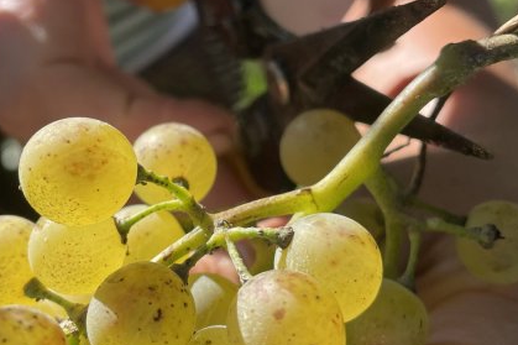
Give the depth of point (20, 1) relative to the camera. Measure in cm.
27.1 cm

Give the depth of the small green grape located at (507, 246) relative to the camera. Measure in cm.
20.6 cm

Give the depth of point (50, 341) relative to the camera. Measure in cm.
18.1 cm

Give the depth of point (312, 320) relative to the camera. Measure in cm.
17.9 cm

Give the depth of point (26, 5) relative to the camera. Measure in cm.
27.0 cm

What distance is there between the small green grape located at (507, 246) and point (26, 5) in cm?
10.5 cm

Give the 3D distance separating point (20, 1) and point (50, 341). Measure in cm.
10.4 cm

